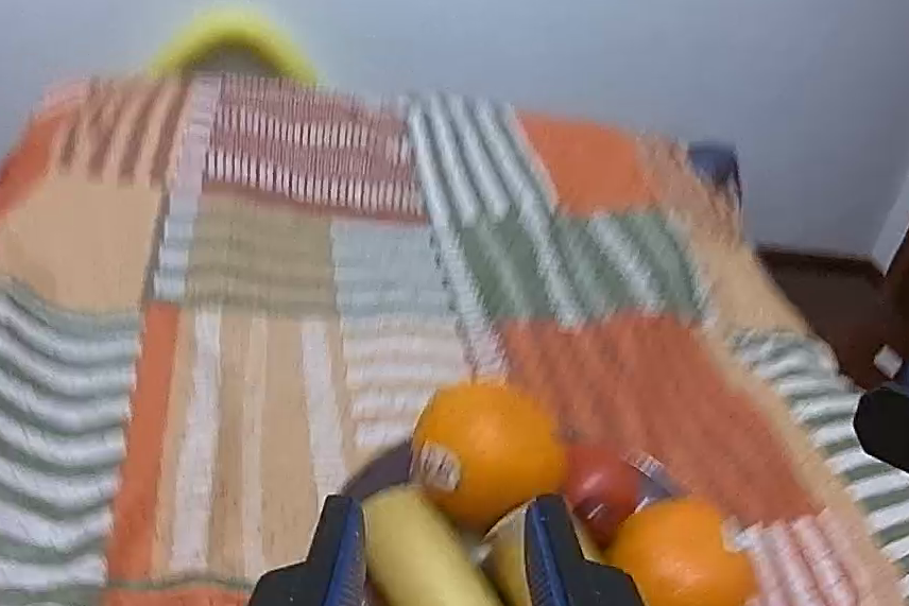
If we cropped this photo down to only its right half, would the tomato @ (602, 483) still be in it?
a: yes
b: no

a

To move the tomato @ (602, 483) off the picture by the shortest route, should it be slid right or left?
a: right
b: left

a

